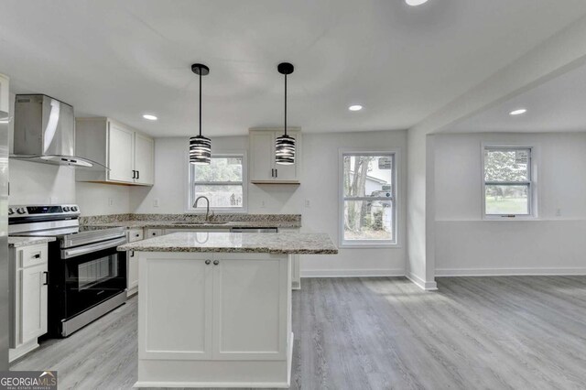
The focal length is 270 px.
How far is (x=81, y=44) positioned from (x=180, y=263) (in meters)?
1.64

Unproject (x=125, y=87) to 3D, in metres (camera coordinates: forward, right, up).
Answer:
(2.55, -1.57, 1.01)

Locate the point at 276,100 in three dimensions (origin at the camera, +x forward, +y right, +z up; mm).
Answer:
(2906, -181, 1011)

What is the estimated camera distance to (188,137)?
173 inches

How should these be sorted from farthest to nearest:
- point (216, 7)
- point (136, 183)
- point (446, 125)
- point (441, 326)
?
point (136, 183) → point (446, 125) → point (441, 326) → point (216, 7)

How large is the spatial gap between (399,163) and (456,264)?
1.87 meters

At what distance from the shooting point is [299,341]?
233 centimetres

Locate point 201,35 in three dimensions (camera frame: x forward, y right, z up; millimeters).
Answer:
(1763, -590, 1034)

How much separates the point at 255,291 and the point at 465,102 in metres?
2.76

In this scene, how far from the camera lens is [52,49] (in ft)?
6.28

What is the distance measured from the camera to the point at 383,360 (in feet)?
6.81

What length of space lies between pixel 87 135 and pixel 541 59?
4.58m

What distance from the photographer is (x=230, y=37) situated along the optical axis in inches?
70.7

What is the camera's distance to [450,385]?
1795mm

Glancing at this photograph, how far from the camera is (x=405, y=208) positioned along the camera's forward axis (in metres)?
4.31

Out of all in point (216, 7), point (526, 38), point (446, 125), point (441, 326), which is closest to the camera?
point (216, 7)

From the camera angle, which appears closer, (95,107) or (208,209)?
(95,107)

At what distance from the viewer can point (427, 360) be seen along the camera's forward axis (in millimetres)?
2078

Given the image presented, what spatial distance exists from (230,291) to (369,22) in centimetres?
191

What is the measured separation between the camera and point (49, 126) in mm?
2727

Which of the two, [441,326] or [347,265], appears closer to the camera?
[441,326]

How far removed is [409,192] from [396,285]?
1.39 metres

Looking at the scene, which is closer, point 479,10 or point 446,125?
point 479,10
